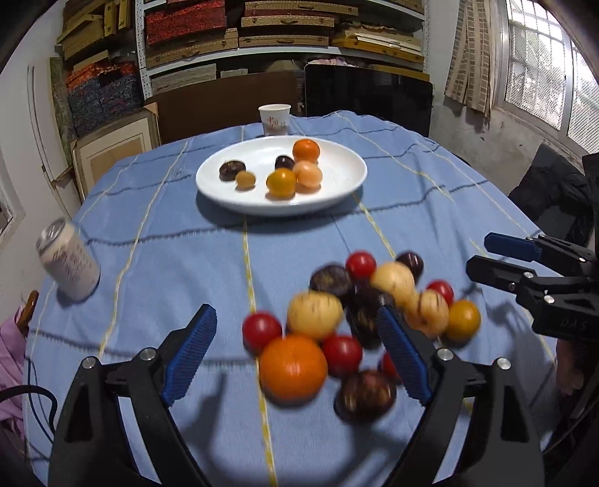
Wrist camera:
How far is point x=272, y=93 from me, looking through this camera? 110.9 centimetres
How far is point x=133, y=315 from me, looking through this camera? 18.0 centimetres
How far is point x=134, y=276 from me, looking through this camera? 21.5 centimetres
